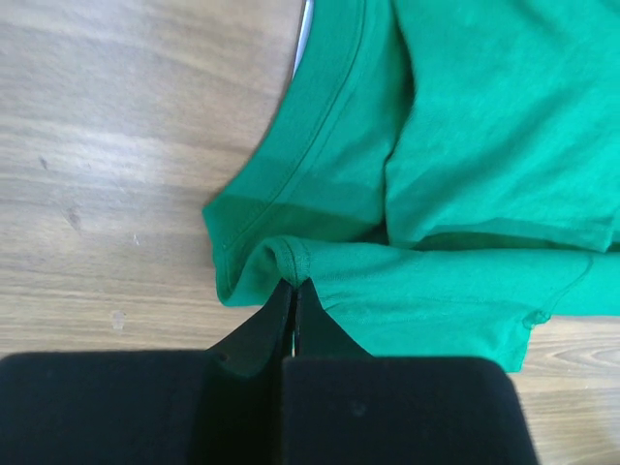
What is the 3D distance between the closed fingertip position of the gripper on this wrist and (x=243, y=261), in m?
0.05

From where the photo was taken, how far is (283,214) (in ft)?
0.59

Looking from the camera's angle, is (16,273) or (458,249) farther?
(458,249)

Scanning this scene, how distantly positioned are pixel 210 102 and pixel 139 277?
91mm

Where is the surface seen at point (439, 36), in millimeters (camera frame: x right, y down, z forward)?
(53, -84, 158)

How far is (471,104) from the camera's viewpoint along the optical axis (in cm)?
17.4

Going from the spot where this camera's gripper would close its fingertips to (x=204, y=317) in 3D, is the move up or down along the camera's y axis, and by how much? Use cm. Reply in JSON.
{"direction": "down", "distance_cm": 2.5}

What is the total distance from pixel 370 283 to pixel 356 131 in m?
0.08

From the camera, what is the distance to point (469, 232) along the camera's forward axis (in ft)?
0.69

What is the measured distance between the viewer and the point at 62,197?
0.16 metres

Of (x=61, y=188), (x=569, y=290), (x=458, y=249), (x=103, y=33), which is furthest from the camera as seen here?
(x=569, y=290)

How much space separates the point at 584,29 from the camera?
17.3cm

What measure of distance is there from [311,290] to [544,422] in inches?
14.56

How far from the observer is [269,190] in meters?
0.17

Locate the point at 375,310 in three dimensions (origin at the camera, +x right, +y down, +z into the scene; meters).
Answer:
(0.036, 0.042, 0.220)

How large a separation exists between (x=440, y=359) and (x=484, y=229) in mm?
201

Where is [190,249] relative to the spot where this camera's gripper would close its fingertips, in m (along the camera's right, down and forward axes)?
(-0.053, -0.013, 0.035)

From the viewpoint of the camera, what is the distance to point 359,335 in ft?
0.77

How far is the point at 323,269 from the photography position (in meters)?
0.18

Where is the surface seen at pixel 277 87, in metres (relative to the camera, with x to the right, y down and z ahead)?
(-0.015, -0.063, 0.158)

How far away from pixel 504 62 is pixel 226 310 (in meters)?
0.18

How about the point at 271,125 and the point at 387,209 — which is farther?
the point at 387,209

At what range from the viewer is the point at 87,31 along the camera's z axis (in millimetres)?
134

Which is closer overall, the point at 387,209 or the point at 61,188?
the point at 61,188

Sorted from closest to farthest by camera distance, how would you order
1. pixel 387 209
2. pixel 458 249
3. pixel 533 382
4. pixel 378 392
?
1. pixel 378 392
2. pixel 387 209
3. pixel 458 249
4. pixel 533 382

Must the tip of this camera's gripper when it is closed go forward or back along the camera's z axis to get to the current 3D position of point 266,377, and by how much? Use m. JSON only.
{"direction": "back", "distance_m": 0.108}

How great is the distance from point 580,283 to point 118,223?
276 mm
